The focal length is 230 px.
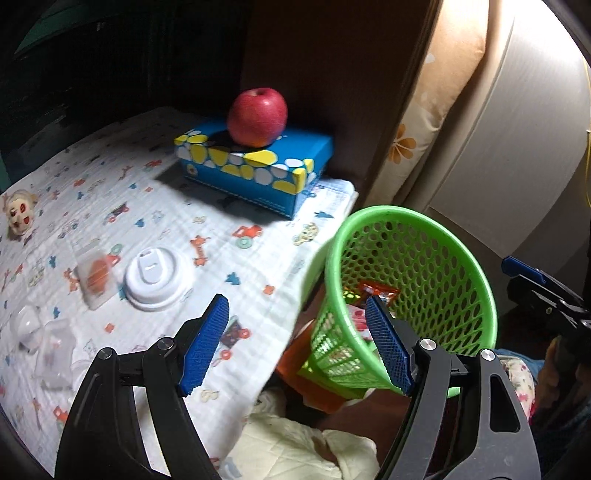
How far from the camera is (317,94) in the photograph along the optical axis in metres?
0.331

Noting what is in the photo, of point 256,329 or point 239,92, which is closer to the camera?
point 256,329

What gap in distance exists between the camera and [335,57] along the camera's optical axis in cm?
27.5

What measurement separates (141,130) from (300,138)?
497mm

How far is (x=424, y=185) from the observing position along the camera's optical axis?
667mm

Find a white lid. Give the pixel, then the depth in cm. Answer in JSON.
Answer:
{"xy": [157, 277], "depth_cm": 22.3}

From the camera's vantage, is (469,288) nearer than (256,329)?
No

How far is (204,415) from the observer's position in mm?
151

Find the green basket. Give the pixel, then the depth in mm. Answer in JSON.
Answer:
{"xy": [436, 236], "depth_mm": 319}

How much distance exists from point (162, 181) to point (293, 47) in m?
0.333

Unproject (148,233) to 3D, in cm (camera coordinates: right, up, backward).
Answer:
(-21.5, 0.7, -27.8)

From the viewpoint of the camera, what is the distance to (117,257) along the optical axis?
0.793ft

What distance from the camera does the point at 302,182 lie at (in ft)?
0.934

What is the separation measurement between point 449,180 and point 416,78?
0.346 m

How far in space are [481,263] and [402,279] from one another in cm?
47.0

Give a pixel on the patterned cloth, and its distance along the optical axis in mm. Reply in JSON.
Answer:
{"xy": [236, 266], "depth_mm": 267}

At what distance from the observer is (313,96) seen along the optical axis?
1.105 ft

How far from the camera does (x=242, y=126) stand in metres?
0.259

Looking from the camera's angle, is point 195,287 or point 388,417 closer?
point 195,287

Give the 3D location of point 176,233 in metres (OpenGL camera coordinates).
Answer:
(-0.170, 0.008, -0.288)
